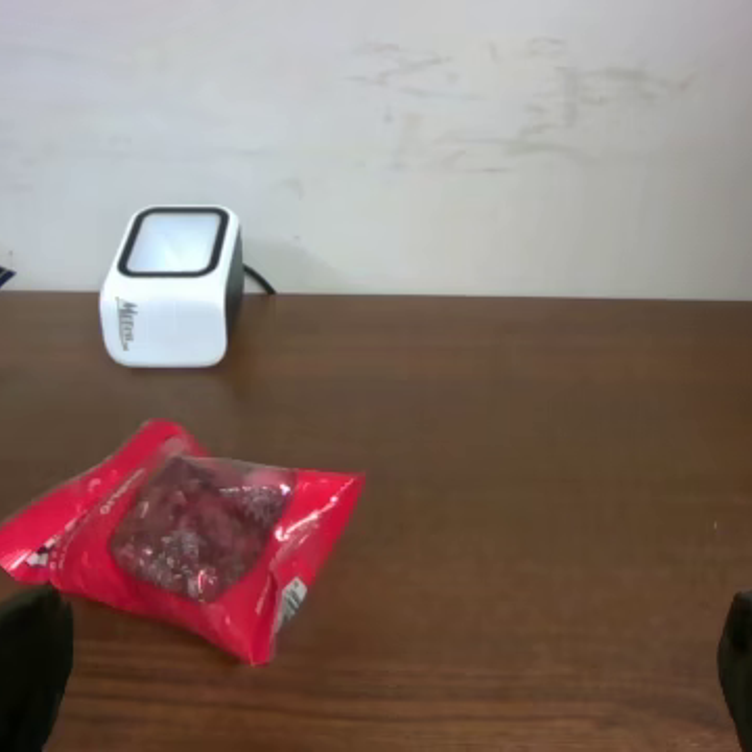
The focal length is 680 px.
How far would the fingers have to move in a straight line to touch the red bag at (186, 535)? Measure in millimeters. 217
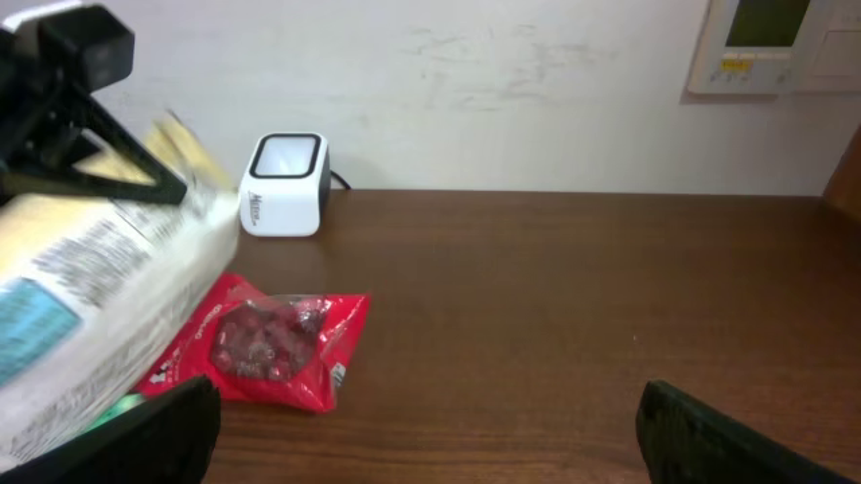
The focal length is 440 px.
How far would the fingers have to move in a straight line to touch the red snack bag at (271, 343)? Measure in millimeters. 223
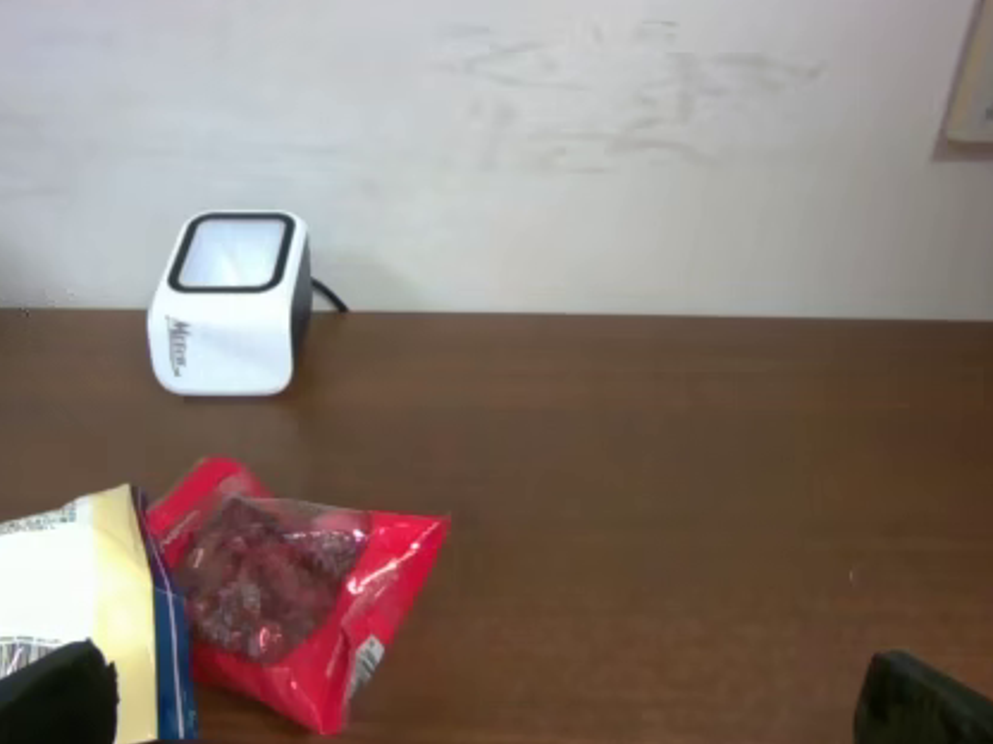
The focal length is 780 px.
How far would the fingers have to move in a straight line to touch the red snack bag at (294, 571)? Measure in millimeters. 220
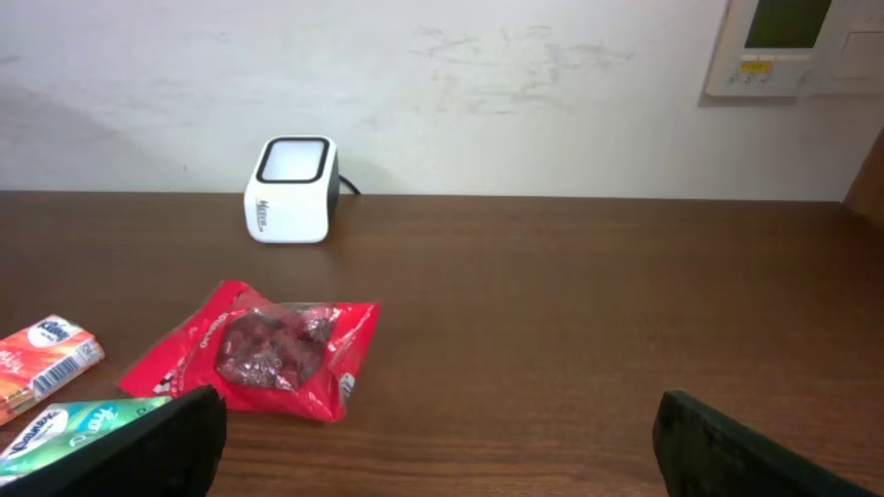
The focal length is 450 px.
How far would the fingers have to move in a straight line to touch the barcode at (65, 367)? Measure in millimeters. 346
